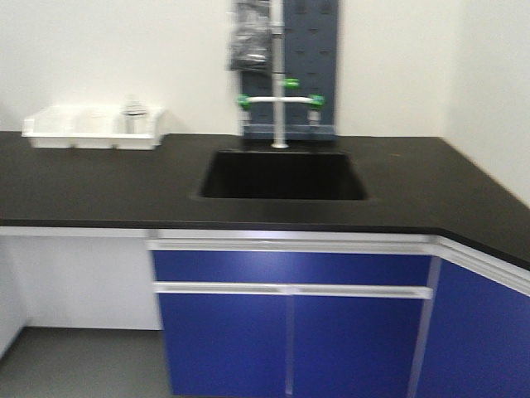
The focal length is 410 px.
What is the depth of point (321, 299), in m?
1.211
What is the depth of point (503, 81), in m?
1.187
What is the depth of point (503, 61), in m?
1.172
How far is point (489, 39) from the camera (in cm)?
125.0
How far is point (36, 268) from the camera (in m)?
1.590
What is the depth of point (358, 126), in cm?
170.0
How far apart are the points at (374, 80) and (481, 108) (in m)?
0.457
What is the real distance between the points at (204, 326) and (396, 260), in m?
0.607
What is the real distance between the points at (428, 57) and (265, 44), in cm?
64.5
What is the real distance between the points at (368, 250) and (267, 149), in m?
0.603
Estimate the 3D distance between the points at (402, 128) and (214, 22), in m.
0.875
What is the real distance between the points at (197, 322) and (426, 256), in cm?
70.4
